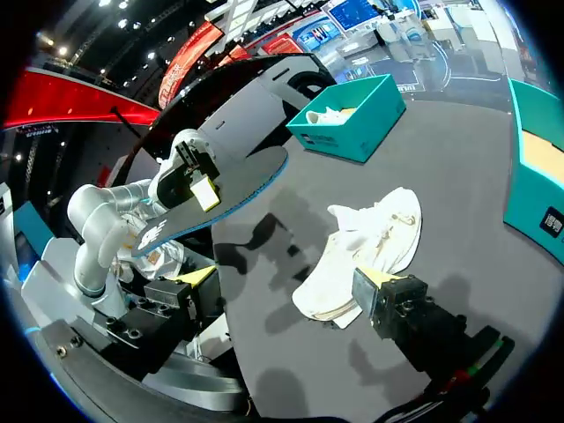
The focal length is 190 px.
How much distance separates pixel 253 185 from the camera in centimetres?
20.0

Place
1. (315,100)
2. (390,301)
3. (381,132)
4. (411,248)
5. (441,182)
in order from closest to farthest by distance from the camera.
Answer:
(390,301) < (411,248) < (441,182) < (381,132) < (315,100)

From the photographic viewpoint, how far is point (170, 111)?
6.610ft

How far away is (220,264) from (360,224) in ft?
1.986

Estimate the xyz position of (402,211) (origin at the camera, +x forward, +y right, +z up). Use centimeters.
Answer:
(27.2, 19.6, -1.5)

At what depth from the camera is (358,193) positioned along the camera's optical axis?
44.9cm

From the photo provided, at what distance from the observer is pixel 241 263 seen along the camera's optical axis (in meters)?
0.600

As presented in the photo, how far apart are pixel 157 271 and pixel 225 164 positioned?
6.158ft

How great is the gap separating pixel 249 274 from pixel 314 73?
313.0 cm

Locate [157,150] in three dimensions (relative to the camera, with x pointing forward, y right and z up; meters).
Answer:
(2.160, -1.856, 0.761)

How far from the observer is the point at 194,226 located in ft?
0.599

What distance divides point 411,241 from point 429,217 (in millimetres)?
81

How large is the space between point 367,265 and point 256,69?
290.6cm

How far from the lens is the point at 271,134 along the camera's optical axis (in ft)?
8.729

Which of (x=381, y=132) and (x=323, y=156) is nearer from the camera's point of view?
(x=381, y=132)

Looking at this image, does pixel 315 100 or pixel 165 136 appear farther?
pixel 165 136

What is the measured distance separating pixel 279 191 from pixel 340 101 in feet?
1.666

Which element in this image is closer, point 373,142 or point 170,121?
point 373,142

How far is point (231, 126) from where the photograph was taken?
2378 mm

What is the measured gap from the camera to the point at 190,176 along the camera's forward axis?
0.816 feet

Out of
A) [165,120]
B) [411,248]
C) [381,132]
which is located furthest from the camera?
[165,120]

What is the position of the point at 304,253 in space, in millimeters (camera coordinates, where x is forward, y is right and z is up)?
(450, 46, -125)

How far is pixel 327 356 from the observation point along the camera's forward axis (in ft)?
0.807
